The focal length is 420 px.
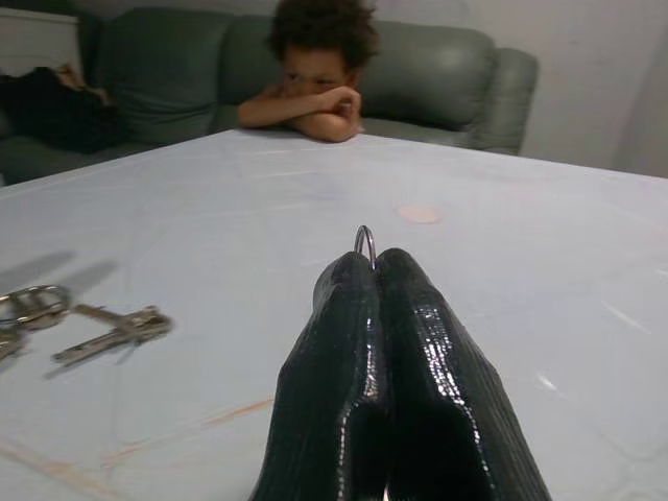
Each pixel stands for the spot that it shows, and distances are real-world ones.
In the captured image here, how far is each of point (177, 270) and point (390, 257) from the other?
0.245m

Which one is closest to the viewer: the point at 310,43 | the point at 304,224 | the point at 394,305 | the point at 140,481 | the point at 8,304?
the point at 394,305

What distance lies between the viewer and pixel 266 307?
0.890 feet

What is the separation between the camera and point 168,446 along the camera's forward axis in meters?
0.179

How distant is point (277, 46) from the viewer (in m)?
0.811

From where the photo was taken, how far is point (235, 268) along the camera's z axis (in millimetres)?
311

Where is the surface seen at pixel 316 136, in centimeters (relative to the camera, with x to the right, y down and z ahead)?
(-3.7, -20.3, 80.4)

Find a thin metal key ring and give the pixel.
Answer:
(364, 236)

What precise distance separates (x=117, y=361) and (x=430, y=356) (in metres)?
0.206

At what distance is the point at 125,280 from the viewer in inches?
11.12

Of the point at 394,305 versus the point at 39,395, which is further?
the point at 39,395

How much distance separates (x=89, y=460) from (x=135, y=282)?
0.133 metres

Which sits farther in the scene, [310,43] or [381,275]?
[310,43]

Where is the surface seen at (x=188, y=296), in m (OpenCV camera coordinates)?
(-0.096, 0.035, 0.274)

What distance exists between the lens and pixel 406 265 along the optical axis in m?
0.084

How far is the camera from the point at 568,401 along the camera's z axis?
8.81 inches

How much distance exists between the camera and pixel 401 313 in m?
0.070

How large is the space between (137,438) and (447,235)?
0.310 m
